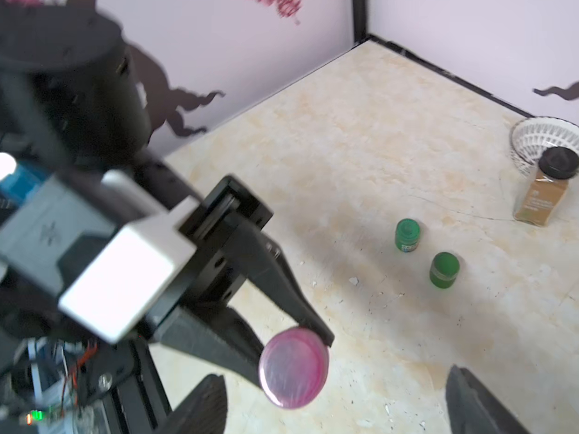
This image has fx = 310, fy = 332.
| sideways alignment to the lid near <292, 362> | 0.021 meters left |
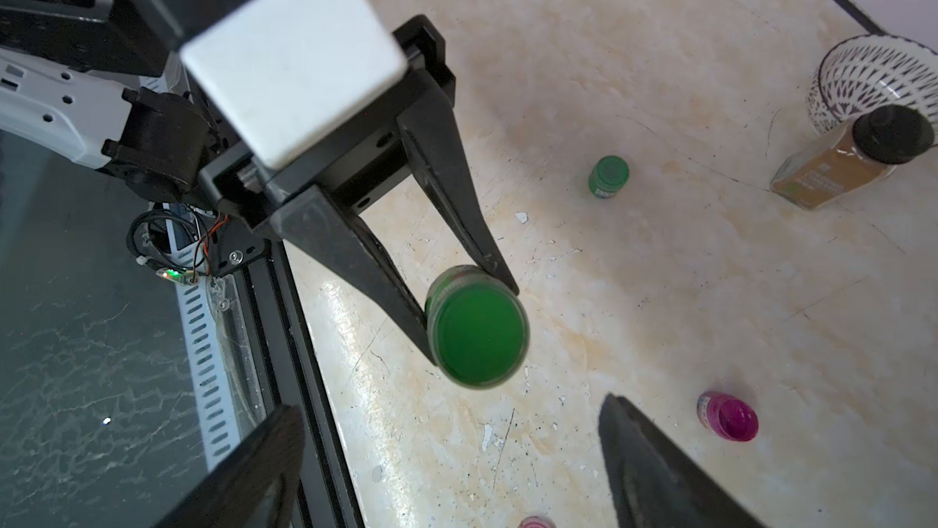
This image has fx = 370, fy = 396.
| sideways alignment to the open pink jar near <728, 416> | 0.234 meters right |
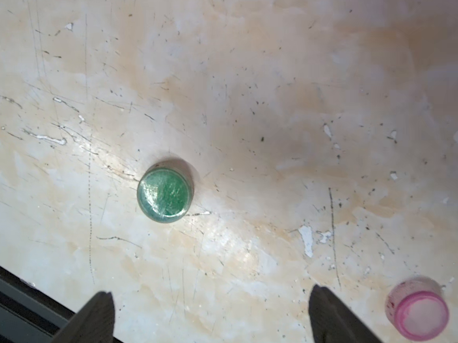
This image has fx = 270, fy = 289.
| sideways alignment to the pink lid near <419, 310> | 0.133 meters right |
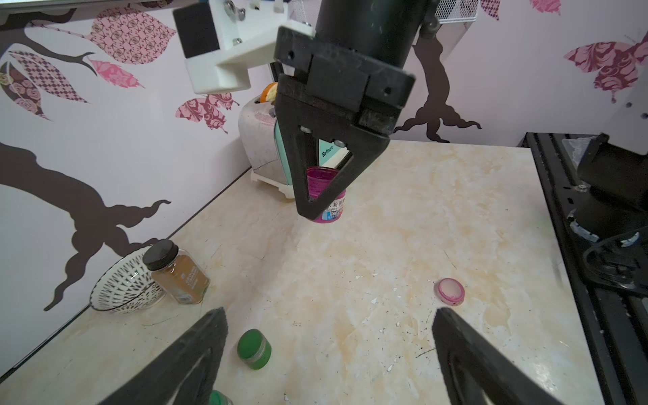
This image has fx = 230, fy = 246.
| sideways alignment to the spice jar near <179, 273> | 0.221 meters left |
